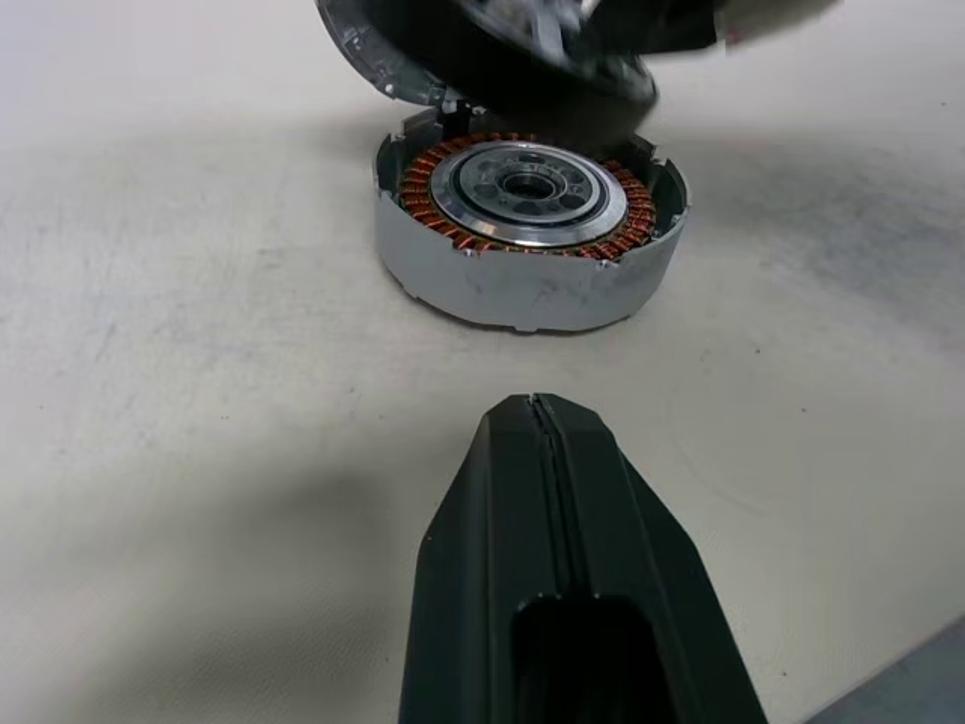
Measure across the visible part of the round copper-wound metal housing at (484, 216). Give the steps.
Real size: about 8.3 cm
Endpoints: (376, 197), (675, 251)
Apparent size = sqrt((675 - 376)^2 + (251 - 197)^2) = 304 px
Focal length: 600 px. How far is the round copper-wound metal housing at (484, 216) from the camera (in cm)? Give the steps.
Distance from the camera = focal length * real size / apparent size = 600 * 8.3 / 304 = 16.4 cm
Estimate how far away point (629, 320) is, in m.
0.174
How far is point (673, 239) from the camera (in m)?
0.164
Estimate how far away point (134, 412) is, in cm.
13.6
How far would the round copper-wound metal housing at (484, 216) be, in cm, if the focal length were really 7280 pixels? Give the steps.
Distance from the camera = focal length * real size / apparent size = 7280 * 8.3 / 304 = 198.8 cm
